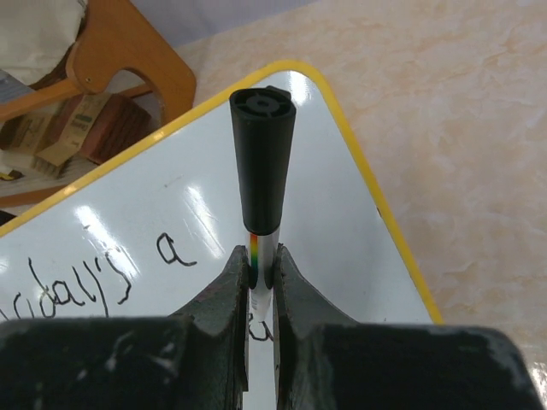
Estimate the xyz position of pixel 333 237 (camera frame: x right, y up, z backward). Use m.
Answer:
(0.036, -0.017, -0.200)

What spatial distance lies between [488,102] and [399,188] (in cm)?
12.3

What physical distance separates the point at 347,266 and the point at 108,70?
0.342 metres

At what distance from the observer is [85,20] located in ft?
1.159

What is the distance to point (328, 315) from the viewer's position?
7.5cm

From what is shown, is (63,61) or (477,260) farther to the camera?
(63,61)

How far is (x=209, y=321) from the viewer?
0.232ft

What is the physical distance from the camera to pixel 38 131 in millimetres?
540

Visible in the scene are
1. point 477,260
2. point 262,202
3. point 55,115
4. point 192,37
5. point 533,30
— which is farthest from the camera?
point 192,37

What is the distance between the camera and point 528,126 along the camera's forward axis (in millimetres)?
306

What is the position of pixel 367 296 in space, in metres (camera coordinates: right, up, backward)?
(0.058, -0.055, -0.208)

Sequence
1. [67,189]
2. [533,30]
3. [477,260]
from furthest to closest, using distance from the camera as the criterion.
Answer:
1. [533,30]
2. [477,260]
3. [67,189]

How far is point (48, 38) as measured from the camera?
33.5 cm

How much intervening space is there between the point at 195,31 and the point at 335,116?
0.492 meters

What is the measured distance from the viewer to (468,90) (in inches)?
13.46

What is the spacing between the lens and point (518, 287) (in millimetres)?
263

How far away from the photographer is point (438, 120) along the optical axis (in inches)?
13.50

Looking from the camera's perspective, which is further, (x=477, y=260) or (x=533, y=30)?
(x=533, y=30)

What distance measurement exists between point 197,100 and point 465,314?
44.0 cm

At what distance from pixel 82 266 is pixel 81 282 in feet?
0.039

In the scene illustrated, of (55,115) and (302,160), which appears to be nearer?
(302,160)

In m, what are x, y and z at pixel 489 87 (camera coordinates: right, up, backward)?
(0.218, 0.122, -0.334)

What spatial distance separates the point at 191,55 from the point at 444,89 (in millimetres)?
405
